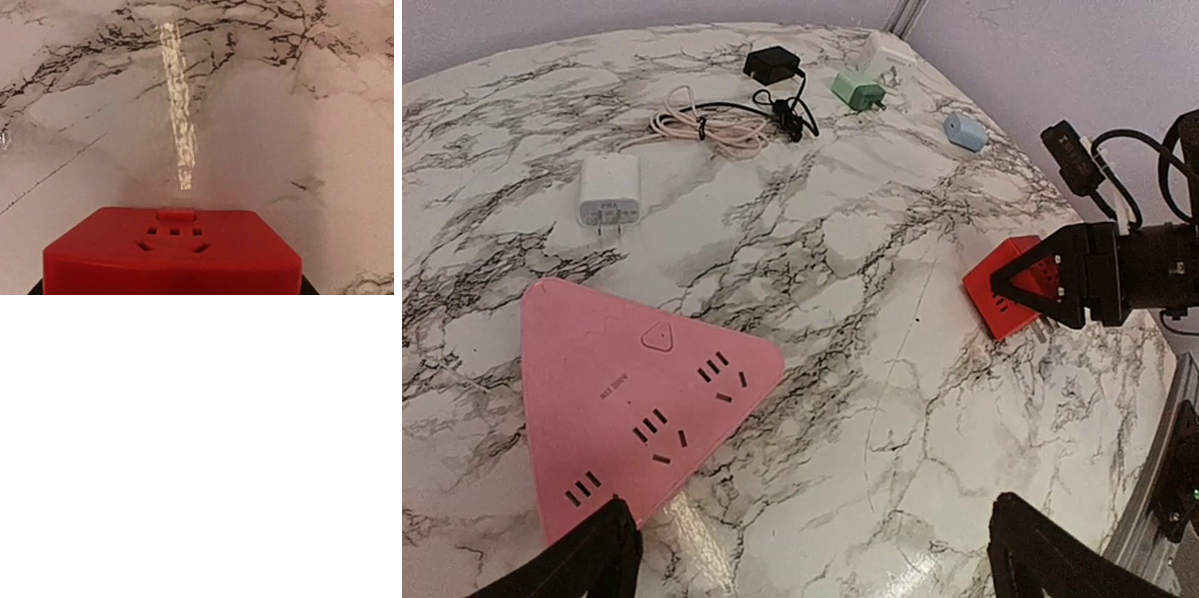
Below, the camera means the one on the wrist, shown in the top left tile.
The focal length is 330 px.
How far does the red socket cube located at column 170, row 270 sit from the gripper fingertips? ~0.038 m.
